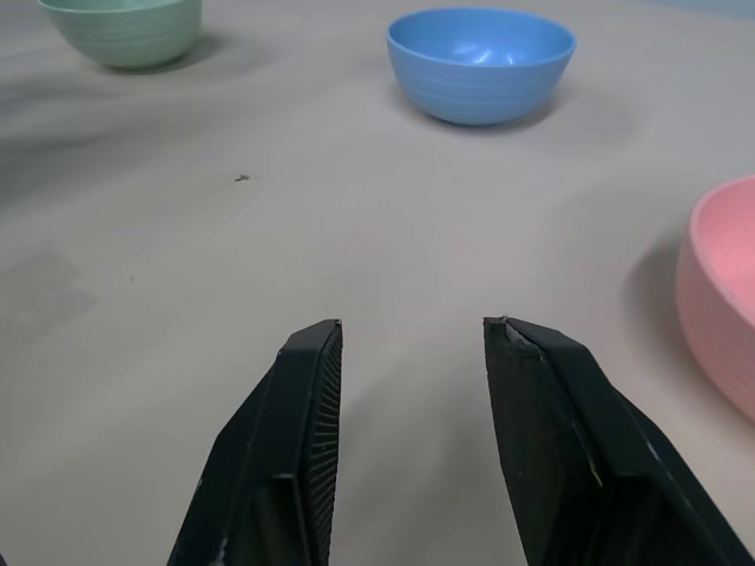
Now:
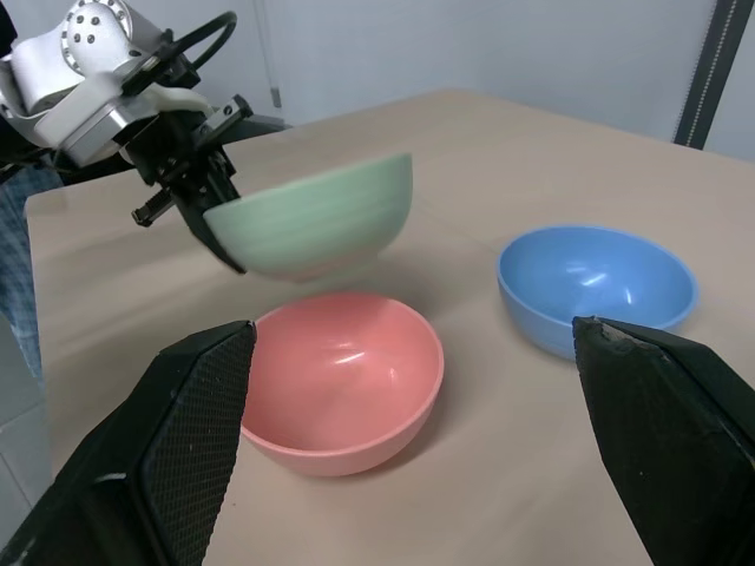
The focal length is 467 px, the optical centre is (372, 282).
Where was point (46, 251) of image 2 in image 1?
out of view
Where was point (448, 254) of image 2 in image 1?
[331, 60]
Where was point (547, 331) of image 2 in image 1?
[449, 81]
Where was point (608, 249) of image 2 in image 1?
[492, 25]
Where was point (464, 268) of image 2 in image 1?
[350, 70]
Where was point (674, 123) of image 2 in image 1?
out of view
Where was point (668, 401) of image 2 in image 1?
on the gripper
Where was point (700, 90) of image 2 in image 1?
out of view
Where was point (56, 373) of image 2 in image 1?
out of view
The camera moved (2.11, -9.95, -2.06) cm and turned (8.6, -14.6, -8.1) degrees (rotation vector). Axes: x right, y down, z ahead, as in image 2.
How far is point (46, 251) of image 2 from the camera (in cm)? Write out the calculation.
Same point in image 1: out of view, so can't triangulate
Depth by eye ≈ 50.4 cm
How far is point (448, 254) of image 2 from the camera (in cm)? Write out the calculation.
Same point in image 1: (331, 60)
Lens distortion: small
Corrected for the turn = (331, 60) rotated by (-8.6, 14.6, 8.1) degrees = (475, 143)
Disparity in y = 143 - 254 = -111 px
Pixels from centre = 143 - 282 = -139 px
Depth = (focal length × move down - pixels from centre × move ahead) / disparity = (467 × (-9.95) - (-139) × (-2.06)) / (-111) = (-4646.65 - 286.34) / (-111) = -4932.99 / (-111) = 44.4 cm
